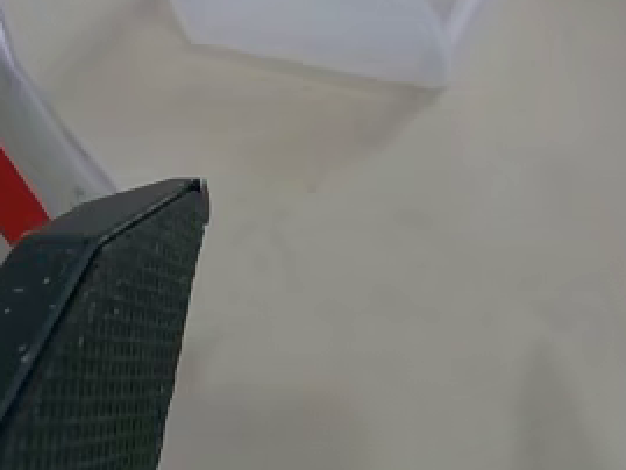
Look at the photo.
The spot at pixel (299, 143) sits 25cm from the camera.
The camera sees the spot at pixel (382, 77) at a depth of 26cm.
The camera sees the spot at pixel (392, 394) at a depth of 19cm.
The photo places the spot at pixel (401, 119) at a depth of 24cm.
